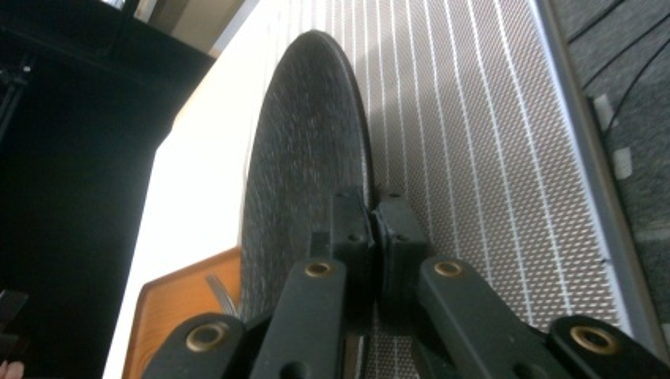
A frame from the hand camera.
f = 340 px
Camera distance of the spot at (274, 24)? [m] 0.414 meters or so.
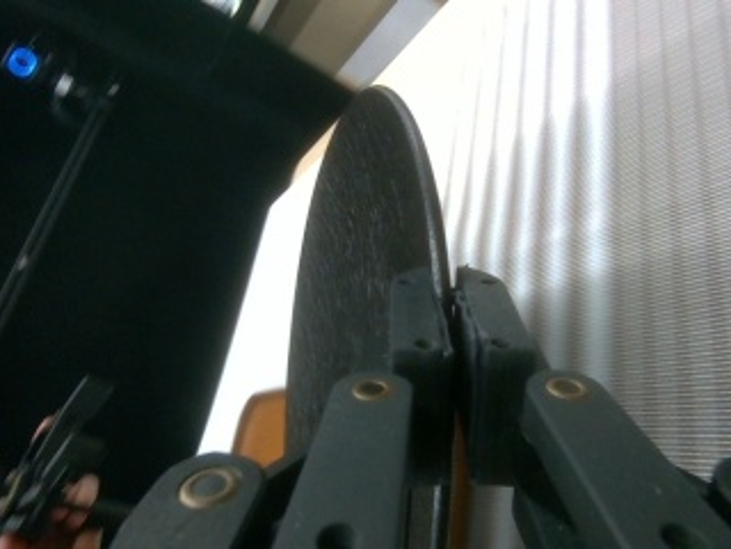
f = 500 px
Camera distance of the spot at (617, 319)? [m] 0.194 meters or so.
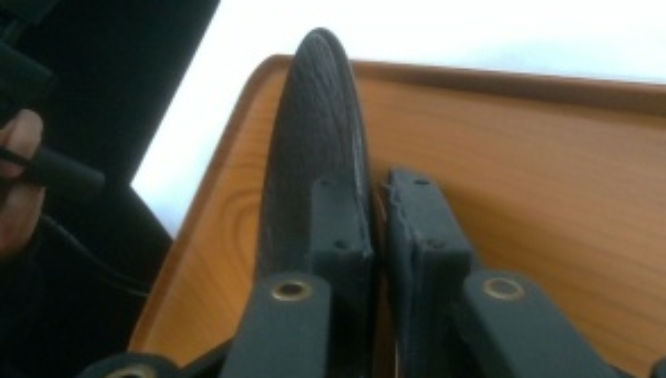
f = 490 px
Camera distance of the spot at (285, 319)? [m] 0.066 meters or so.
